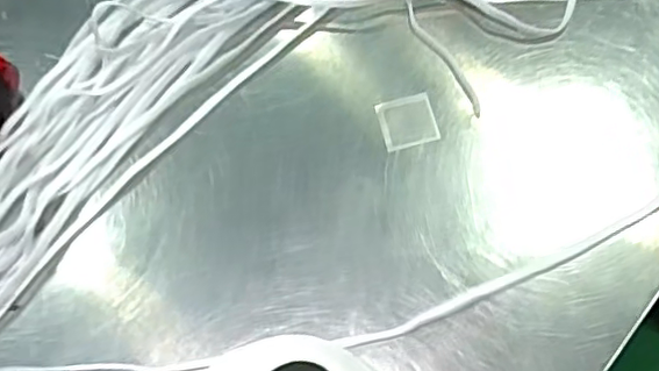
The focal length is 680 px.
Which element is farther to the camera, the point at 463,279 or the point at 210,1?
the point at 210,1

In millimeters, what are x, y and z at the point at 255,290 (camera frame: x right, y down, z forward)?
(-40, 59, 401)

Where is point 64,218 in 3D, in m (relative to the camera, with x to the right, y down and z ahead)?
(-0.154, 0.019, 0.438)

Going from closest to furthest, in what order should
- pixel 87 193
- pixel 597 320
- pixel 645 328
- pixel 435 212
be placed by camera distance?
pixel 597 320 < pixel 435 212 < pixel 87 193 < pixel 645 328

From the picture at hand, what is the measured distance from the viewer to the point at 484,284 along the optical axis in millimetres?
374

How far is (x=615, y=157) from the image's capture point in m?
0.388

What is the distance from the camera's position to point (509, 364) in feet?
1.166

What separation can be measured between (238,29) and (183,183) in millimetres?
112

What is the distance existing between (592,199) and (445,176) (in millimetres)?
88

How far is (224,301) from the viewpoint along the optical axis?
1.316 ft

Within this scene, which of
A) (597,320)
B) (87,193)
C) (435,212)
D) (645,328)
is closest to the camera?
(597,320)

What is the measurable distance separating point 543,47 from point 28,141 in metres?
0.330

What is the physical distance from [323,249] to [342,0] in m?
0.179

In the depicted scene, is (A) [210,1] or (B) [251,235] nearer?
(B) [251,235]

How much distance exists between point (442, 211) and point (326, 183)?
0.239ft

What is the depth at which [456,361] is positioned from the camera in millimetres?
361

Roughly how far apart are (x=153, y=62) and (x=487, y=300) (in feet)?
0.873

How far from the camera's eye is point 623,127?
39.6cm

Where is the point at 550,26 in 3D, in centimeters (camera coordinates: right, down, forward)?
(14.6, -10.6, 43.1)

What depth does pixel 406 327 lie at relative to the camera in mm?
370

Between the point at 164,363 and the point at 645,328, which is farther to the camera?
the point at 645,328

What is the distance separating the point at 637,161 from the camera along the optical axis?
0.382 metres

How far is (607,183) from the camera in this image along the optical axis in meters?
0.382
